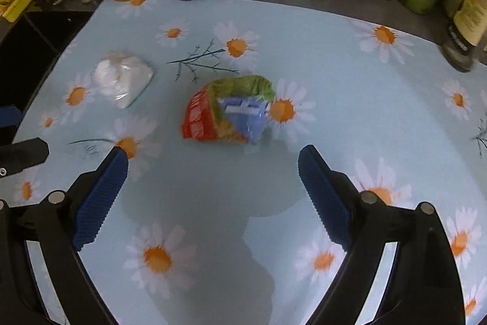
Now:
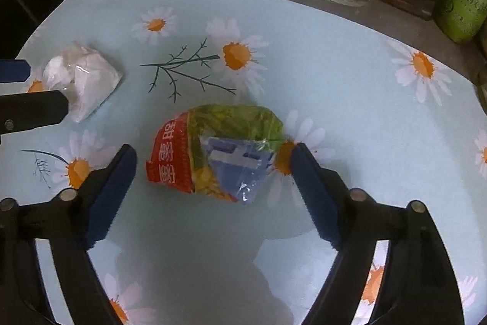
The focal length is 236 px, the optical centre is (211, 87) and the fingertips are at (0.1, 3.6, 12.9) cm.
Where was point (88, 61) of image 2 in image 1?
[130, 61]
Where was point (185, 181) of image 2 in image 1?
[211, 132]
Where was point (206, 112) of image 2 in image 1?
[219, 83]
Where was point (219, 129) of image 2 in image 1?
[230, 92]
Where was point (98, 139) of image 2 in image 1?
[141, 118]
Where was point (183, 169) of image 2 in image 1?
[208, 123]
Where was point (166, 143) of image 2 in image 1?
[194, 108]
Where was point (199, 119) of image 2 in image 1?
[215, 88]
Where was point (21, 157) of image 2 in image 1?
[70, 148]
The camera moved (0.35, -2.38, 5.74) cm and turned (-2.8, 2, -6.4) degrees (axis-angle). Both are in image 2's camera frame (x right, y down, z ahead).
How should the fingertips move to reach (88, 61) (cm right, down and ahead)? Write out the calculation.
In image 1: (130, 61)
Lens distortion: too large to triangulate
Depth by eye: about 13.7 cm
Right of the camera: about -7.9 cm
Down from the camera: about -1.6 cm
From the fingertips = (right, down, depth) - fingertips = (-7.9, -1.6, 13.7) - (0.1, 3.6, 12.9) = (-8.0, -5.2, 0.8) cm
Between the fingers? no
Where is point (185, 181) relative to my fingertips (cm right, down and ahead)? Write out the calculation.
In image 1: (211, 132)
Lens distortion: small
With the camera's turn undone = (211, 132) rotated by (2.8, -2, 6.4) degrees = (198, 119)
Parallax in y = 119 - 181 = -62 px
Pixels from centre = 119 - 87 = 32 px
Depth = (focal length * move down - pixels from centre * move ahead) / parallax = (236 * (-2.38) - 32 * 5.74) / (-62) = (-561.68 - 183.68) / (-62) = -745.36 / (-62) = 12.0 cm
Right of the camera: about -1.4 cm
Down from the camera: about 5.1 cm
From the fingertips = (right, down, depth) - fingertips = (-1.4, 5.1, 12.0) - (0.1, 3.6, 12.9) = (-1.5, 1.5, -0.9) cm
Between the fingers? maybe
